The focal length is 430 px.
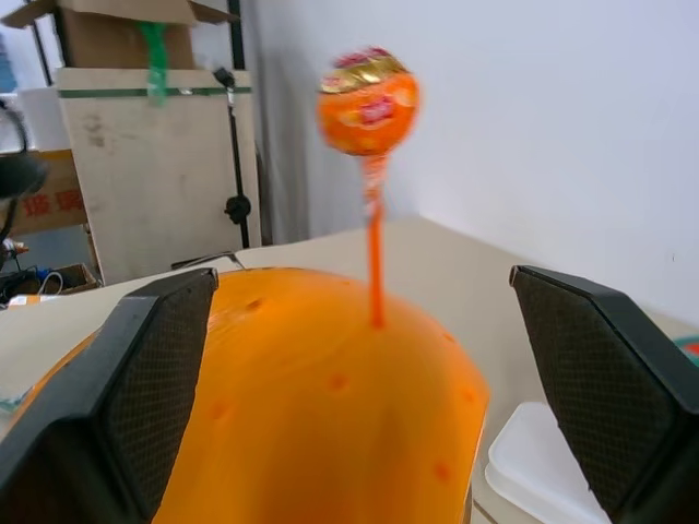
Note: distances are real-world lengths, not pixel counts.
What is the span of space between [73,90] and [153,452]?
1.023 m

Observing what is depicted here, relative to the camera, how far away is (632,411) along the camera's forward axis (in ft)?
0.208

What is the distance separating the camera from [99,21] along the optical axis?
891mm

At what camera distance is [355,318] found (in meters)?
0.134

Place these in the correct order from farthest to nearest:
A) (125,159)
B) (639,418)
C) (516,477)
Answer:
(125,159) → (516,477) → (639,418)

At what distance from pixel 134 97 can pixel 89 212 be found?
0.892ft

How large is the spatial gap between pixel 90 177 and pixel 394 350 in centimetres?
100.0

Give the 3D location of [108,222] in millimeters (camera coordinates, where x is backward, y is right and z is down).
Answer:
(-976, -538, -89)

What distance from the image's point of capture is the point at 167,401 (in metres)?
0.074

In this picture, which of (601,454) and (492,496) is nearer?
(601,454)

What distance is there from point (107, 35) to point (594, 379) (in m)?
1.116

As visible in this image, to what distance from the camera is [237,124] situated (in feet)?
3.612

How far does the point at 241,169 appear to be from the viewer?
114.4 centimetres

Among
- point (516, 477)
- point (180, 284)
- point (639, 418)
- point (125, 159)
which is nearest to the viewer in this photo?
point (639, 418)

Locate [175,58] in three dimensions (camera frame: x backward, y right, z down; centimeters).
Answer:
(-99.8, -39.5, -47.4)

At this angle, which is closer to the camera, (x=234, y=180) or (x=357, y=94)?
(x=357, y=94)

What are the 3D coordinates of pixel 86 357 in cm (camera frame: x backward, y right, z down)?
(-6.3, -3.8, 1.4)

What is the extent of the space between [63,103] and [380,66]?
0.982 m

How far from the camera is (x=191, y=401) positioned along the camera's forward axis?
0.282ft

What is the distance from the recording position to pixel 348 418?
0.108 metres

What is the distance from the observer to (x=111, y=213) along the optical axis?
3.198ft

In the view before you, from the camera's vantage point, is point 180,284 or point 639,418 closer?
point 639,418

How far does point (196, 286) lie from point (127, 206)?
1.024 meters
